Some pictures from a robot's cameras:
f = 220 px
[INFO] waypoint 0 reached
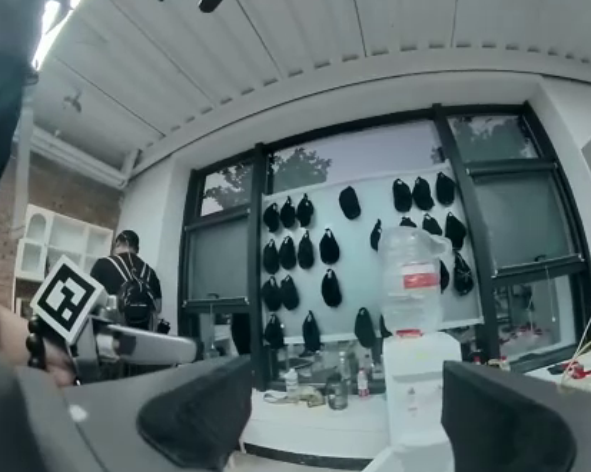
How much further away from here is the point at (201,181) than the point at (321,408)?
143 cm
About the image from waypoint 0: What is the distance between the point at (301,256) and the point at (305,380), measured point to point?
96 cm
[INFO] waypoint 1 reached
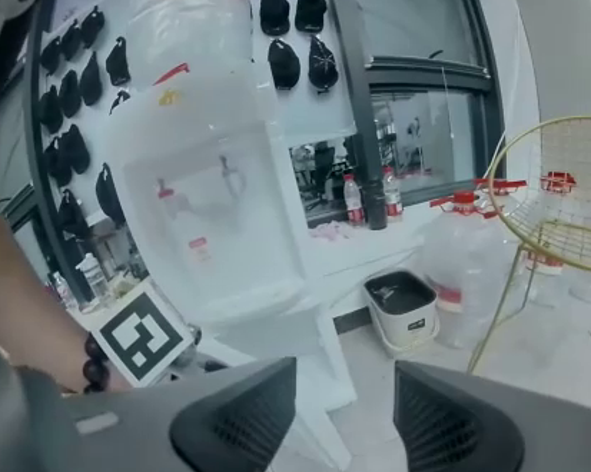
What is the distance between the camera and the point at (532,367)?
35 cm
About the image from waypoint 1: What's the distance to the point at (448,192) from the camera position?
105 cm
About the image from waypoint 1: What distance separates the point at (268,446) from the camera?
8 cm
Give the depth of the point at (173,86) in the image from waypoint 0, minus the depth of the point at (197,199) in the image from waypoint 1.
141 cm
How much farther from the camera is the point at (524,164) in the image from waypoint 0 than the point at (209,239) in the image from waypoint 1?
67 cm
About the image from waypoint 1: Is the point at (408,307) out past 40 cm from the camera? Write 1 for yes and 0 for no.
1
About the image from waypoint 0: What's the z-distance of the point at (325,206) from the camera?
177 cm
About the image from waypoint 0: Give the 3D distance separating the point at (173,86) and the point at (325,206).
182 cm
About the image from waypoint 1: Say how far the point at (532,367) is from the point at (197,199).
101 cm
